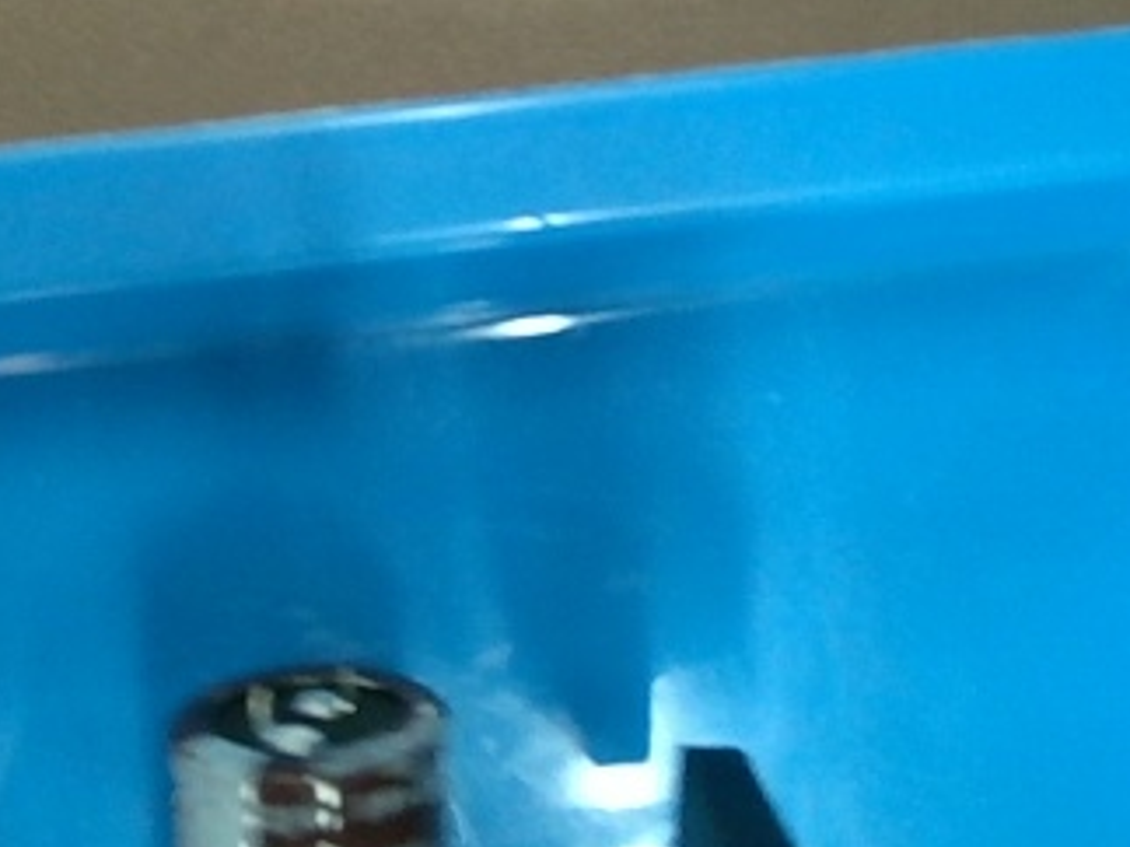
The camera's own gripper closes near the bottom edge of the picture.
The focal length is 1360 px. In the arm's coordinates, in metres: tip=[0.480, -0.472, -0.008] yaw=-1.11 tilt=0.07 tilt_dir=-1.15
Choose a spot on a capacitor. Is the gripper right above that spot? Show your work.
Capacitor: pixel (313, 803)
Where the gripper would land: (303, 832)
Gap right in the image: about 0.001 m
Gap up in the image: about 0.017 m
Image right, in the arm's axes = (cos(yaw), sin(yaw)) = (cos(-1.11), sin(-1.11)) = (0.445, -0.896)
Image up, in the arm's axes = (-sin(yaw), cos(yaw)) = (0.896, 0.445)
Move = gap right * image right + gap up * image up = 0.001 * (0.445, -0.896) + 0.017 * (0.896, 0.445) = (0.016, 0.007) m
New position = tip + move = (0.480, -0.472) + (0.016, 0.007) = (0.496, -0.465) m
Distance to move = sqrt(0.016^2 + 0.007^2) = 0.017 m
Lined up (within 0.02 m)? 0.017 < 0.02, so yes
